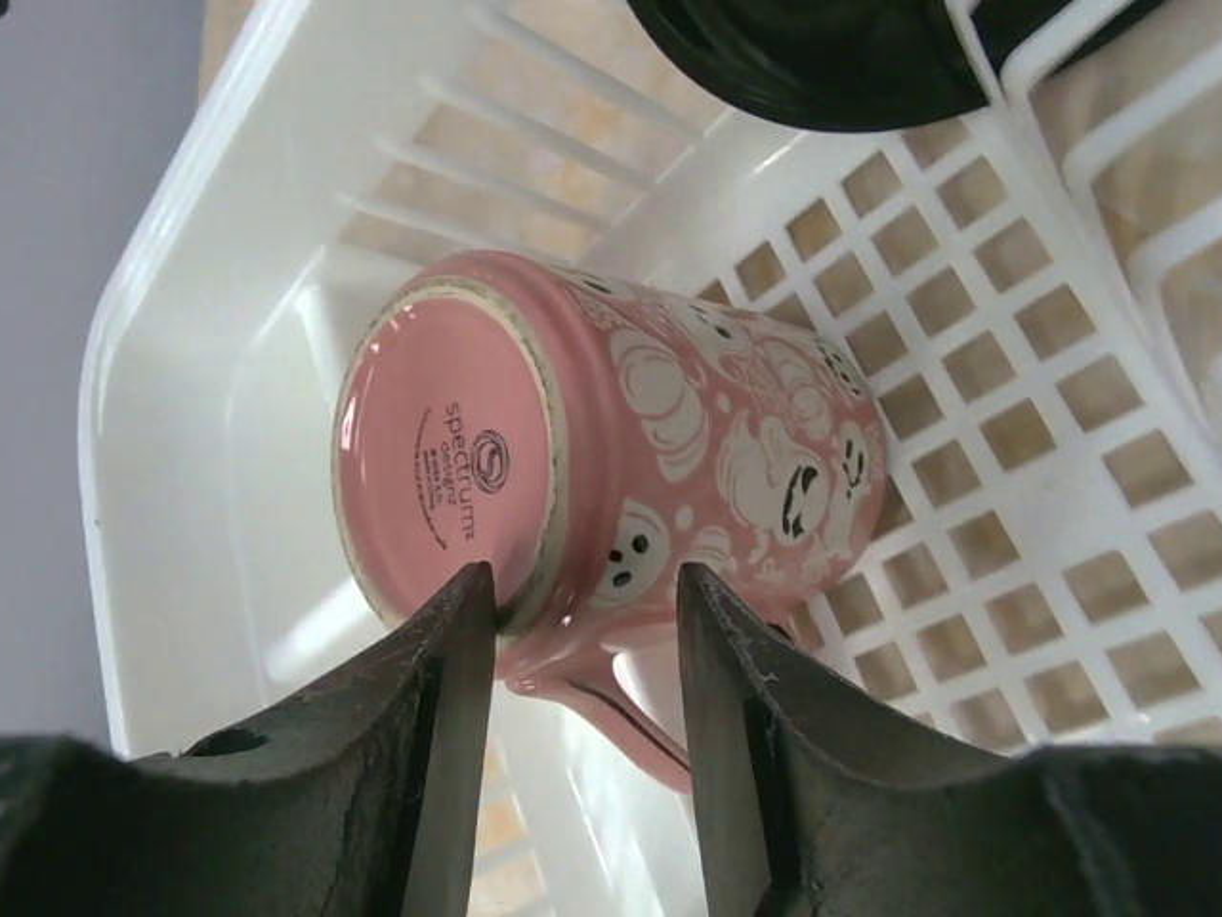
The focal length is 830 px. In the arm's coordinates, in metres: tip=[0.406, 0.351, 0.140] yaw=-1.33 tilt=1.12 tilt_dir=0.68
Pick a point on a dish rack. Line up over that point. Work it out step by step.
Dish rack: at (1079, 348)
Spot straight below the gripper: (589, 577)
Gap right in the image ≈ 0.060 m
Gap up in the image ≈ 0.052 m
Image right, in the arm's axes = (cos(yaw), sin(yaw)) = (cos(-1.33), sin(-1.33)) = (0.238, -0.971)
Image up, in the arm's axes = (-sin(yaw), cos(yaw)) = (0.971, 0.238)
Move = gap right · image right + gap up · image up = 0.060 · (0.238, -0.971) + 0.052 · (0.971, 0.238) = (0.065, -0.046) m
New position = tip + move = (0.406, 0.351) + (0.065, -0.046) = (0.471, 0.305) m
Distance to move = √(0.065² + (-0.046)²) = 0.080 m
Lined up to begin with (within 0.02 m)? 0.080 ≥ 0.02, so no
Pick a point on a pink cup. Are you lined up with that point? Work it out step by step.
Pink cup: at (602, 430)
Spot straight below the gripper: (589, 577)
Gap right in the image ≈ 0.008 m
Gap up in the image ≈ 0.026 m
Image right, in the arm's axes = (cos(yaw), sin(yaw)) = (cos(-1.33), sin(-1.33)) = (0.238, -0.971)
Image up, in the arm's axes = (-sin(yaw), cos(yaw)) = (0.971, 0.238)
Move = gap right · image right + gap up · image up = 0.008 · (0.238, -0.971) + 0.026 · (0.971, 0.238) = (0.027, -0.002) m
New position = tip + move = (0.406, 0.351) + (0.027, -0.002) = (0.433, 0.349) m
Distance to move = √(0.027² + (-0.002)²) = 0.027 m
Lined up (within 0.02 m)? 0.027 ≥ 0.02, so no
